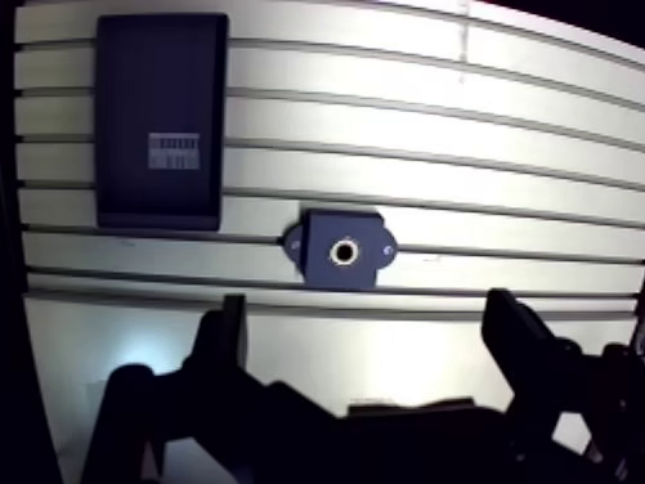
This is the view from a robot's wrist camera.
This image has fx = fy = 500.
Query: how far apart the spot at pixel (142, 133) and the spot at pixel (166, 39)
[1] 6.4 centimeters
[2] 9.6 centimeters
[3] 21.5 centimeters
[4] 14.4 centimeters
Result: [2]
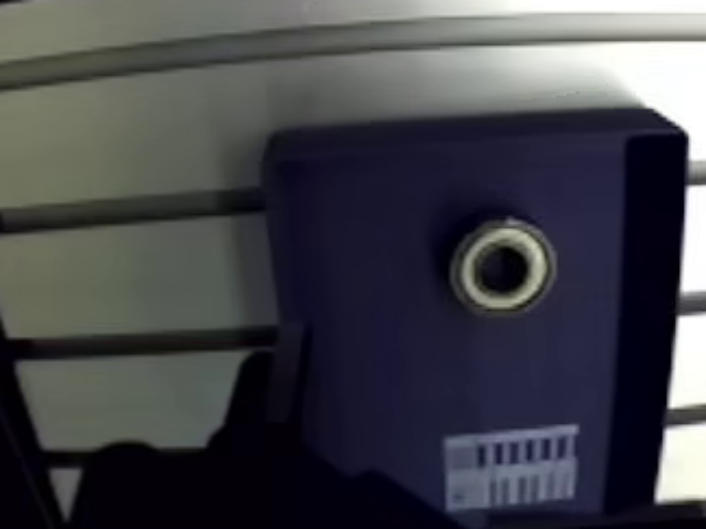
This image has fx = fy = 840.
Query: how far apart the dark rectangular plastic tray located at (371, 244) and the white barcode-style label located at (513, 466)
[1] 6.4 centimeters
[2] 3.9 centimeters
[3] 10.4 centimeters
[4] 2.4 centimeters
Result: [3]
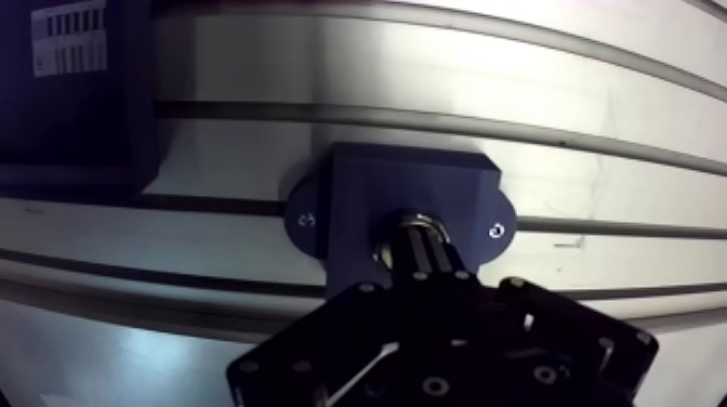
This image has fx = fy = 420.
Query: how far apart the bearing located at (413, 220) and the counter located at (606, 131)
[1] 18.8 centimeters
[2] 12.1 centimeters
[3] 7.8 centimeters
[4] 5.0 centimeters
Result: [2]
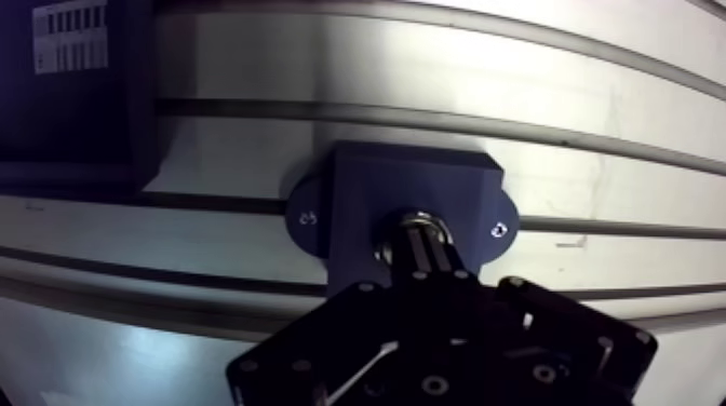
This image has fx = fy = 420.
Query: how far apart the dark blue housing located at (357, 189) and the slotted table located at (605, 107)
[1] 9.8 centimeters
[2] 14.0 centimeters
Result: [2]
